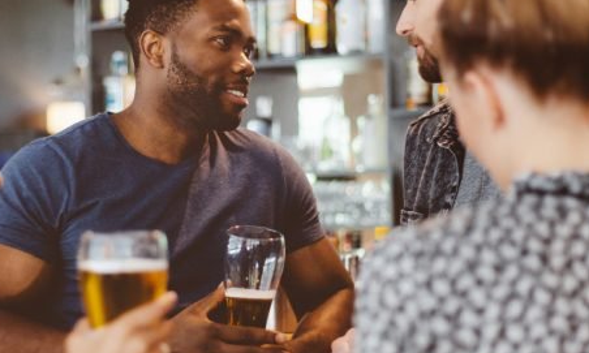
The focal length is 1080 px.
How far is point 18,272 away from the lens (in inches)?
79.4

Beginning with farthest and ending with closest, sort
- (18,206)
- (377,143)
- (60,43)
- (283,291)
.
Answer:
(60,43), (377,143), (283,291), (18,206)

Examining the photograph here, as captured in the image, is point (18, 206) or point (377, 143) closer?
point (18, 206)

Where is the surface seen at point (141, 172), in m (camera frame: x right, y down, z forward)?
(-0.31, -0.01, 2.17)

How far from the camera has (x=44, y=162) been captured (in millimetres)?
2103

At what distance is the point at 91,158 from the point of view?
2143mm

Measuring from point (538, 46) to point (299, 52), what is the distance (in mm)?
3503

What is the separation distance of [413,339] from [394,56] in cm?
333

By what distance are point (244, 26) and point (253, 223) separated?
1.44 ft

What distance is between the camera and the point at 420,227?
3.39 feet

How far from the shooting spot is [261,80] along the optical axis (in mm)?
4635

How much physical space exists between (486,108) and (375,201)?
347 cm

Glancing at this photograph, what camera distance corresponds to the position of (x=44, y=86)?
9932mm

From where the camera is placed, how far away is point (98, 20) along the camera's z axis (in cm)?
499

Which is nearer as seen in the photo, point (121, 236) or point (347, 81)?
point (121, 236)

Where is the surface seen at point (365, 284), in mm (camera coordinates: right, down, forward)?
(66, 101, 1014)

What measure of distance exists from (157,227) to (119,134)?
8.6 inches

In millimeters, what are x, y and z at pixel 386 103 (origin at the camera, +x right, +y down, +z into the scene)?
(356, -284, 4240)

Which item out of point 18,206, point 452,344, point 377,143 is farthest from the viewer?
point 377,143

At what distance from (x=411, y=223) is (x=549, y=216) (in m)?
1.19

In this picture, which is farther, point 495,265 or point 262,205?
point 262,205

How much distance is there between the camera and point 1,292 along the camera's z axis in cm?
200

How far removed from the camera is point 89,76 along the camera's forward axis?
4973 millimetres
